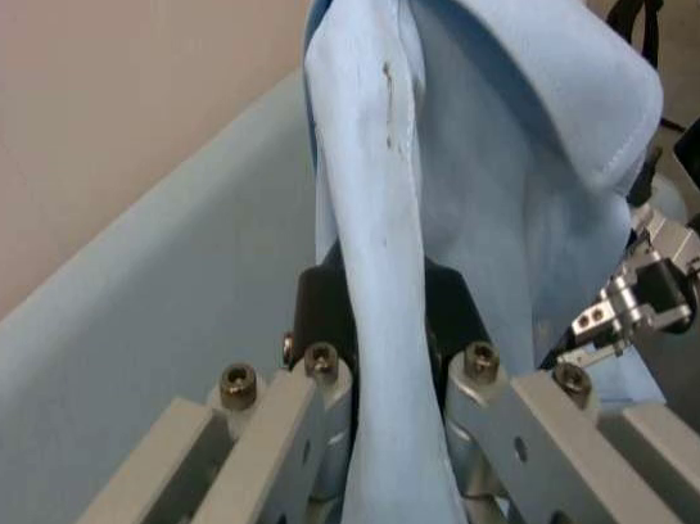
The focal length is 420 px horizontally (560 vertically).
[request] Pixel column 41, row 405 and pixel column 299, row 129: which of them is farther from the lens?
[reply] pixel column 299, row 129
[request] Is it pixel column 141, row 299 or pixel column 40, row 418 that's closer to the camera?
[reply] pixel column 40, row 418
[request] Tell me how far into the scene pixel column 76, row 509 sits, measured from the camera. Roughly is fine. Spell it out.
[reply] twenty inches
[request] distance between pixel column 299, row 129 and pixel column 94, row 315? Roughly is fine. Spell it out.
[reply] seventeen inches
[request] Find the depth of pixel column 94, row 315. Roughly is fine. Spell it out.
[reply] twenty-one inches
[request] distance camera pixel column 436, row 32
Roughly is fine. Spell it out.
[reply] six inches
